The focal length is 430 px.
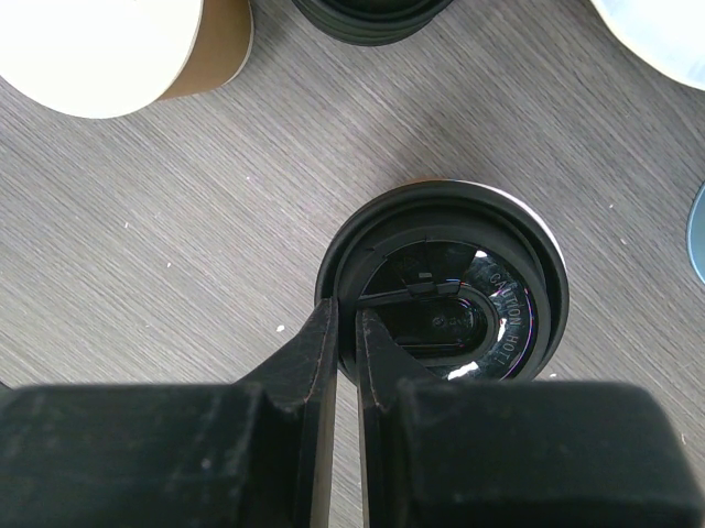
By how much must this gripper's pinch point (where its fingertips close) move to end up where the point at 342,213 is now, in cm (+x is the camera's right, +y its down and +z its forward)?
(-0.4, -4.6, 9.7)

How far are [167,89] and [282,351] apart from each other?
105mm

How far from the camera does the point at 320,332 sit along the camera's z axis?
11.2cm

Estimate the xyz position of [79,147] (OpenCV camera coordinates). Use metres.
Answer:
(-0.161, -0.068, 0.250)

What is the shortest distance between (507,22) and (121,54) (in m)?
0.17

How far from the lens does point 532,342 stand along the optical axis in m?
0.14

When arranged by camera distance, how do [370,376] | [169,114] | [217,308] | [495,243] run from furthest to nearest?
[217,308], [169,114], [495,243], [370,376]

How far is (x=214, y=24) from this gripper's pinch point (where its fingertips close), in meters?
0.12

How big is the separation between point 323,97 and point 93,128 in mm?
135

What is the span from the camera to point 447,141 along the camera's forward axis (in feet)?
0.75

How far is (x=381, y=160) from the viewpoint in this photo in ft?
0.77

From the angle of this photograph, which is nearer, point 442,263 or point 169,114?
point 442,263

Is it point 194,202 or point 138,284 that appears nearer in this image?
point 194,202

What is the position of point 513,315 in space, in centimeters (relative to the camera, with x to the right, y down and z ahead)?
(5.0, 1.6, 13.6)

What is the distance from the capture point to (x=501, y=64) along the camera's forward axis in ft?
0.70

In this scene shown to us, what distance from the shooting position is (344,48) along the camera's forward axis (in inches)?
8.56

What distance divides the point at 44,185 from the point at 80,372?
134 mm

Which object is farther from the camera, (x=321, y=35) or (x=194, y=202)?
(x=194, y=202)

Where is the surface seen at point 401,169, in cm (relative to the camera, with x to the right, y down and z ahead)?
(2.6, -5.1, 23.5)

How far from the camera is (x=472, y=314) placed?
0.455 feet

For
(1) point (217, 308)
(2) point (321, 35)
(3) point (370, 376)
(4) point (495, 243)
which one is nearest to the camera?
(3) point (370, 376)

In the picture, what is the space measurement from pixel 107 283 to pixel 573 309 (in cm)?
29.1

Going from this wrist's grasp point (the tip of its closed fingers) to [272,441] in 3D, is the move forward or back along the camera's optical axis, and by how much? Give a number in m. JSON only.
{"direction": "back", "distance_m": 0.102}

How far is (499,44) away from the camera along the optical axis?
0.687 feet

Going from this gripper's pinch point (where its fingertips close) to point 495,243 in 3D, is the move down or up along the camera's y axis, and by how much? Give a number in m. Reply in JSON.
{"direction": "up", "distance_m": 0.024}

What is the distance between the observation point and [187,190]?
0.25 m

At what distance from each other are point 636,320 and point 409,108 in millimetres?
179
